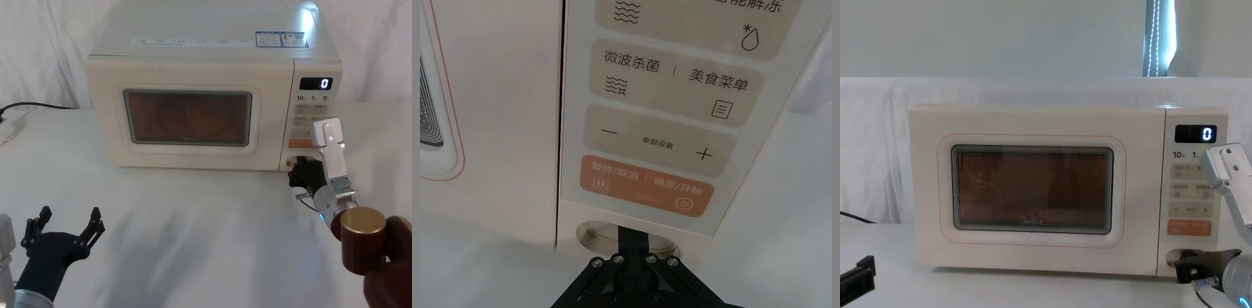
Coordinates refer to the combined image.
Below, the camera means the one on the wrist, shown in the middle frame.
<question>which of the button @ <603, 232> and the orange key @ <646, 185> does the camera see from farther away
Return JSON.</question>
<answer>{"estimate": "button"}</answer>
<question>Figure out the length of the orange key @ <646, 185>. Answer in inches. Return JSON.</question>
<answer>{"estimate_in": 2.3}</answer>
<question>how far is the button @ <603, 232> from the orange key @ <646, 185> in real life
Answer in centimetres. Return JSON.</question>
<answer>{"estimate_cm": 5.8}</answer>
